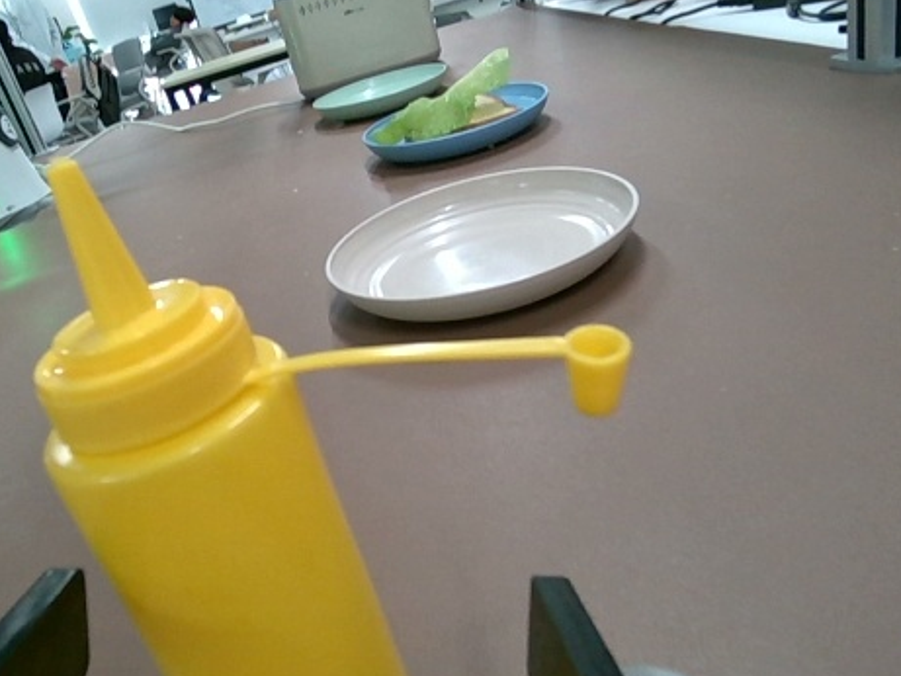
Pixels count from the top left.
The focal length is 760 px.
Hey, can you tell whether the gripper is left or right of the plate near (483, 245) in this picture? Left.
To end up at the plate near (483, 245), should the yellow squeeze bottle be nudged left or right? Right.
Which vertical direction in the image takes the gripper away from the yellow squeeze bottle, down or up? Down.
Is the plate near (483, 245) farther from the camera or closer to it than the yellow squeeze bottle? Farther.
